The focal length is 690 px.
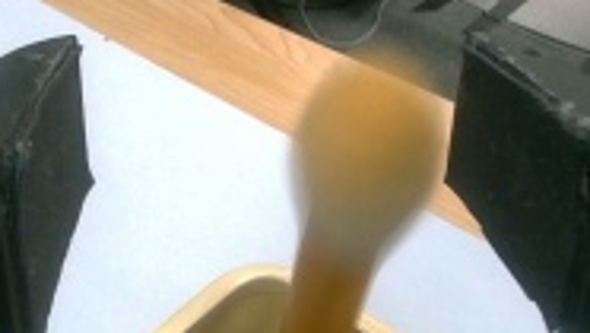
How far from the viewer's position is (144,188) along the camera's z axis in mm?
354

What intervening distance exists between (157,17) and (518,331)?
0.337m

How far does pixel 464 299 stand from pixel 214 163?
5.60 inches

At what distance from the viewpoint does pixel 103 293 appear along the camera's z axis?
0.309 meters

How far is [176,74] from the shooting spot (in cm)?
45.3

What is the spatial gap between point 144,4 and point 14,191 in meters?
0.465

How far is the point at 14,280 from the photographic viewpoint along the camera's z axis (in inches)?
3.15

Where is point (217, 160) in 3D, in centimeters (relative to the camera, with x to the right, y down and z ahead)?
(-4.2, -0.4, 36.8)

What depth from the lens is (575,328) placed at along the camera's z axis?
0.088 m

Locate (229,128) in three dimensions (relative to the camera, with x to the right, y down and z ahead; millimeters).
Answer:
(-37, -22, 386)

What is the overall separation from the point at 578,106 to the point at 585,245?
1.7cm

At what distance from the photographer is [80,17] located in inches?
19.94

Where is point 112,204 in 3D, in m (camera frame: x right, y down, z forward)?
(-0.093, 0.019, 0.346)

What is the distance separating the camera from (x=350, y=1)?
1706 mm

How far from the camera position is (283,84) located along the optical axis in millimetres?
443

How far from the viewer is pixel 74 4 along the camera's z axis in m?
0.519

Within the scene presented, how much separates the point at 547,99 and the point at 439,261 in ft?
0.774

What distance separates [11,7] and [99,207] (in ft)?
0.738
